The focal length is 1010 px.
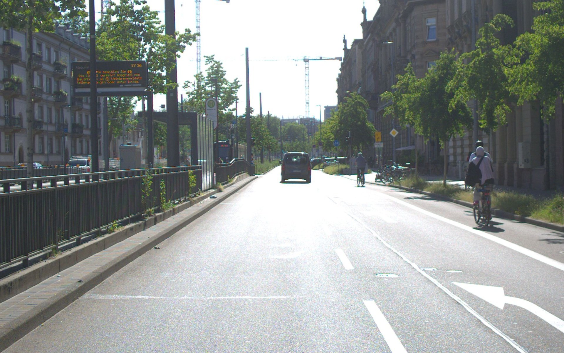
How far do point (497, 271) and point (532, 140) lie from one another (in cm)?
2899

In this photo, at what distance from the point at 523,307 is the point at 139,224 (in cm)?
907

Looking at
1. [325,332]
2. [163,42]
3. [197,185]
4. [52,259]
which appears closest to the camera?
[325,332]

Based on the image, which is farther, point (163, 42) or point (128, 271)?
point (163, 42)

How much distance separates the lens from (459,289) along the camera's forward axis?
11.9 meters

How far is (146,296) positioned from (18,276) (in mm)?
1469

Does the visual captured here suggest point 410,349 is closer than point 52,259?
Yes

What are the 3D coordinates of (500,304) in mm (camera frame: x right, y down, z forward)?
(2361, 1393, 10769)

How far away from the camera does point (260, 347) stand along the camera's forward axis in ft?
27.0

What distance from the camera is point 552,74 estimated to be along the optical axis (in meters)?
23.6

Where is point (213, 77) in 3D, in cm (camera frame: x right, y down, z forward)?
(-299, -425, 4539)

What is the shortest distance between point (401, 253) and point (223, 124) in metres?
27.2

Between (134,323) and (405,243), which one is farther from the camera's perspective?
(405,243)

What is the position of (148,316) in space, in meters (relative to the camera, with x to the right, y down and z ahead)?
(-1.25, 1.35, 9.57)

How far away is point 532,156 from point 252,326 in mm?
32871

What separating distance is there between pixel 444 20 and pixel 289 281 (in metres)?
67.1

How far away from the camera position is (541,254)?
52.7 ft

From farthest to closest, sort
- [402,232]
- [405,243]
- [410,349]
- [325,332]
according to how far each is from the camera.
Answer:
[402,232] → [405,243] → [325,332] → [410,349]

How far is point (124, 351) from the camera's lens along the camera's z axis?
803cm

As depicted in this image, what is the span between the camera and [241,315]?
988cm

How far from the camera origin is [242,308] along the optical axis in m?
10.2

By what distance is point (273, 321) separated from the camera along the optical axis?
31.0ft

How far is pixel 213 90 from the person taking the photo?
45856 mm
